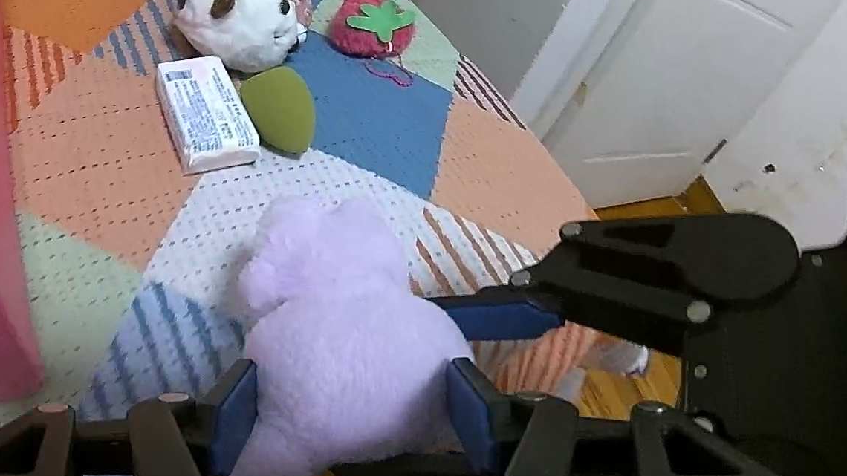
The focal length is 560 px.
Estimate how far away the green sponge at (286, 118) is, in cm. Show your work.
Real size ≈ 5.4 cm
Endpoints: (263, 71), (303, 153)
Size in pixels = √((303 − 263)² + (153 − 71)²) = 91 px
Depth = focal length × real size / size in pixels = 560 × 5.4 / 91 = 33.2 cm
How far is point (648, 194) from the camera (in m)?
1.481
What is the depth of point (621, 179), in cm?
131.6
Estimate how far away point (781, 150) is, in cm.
123.7
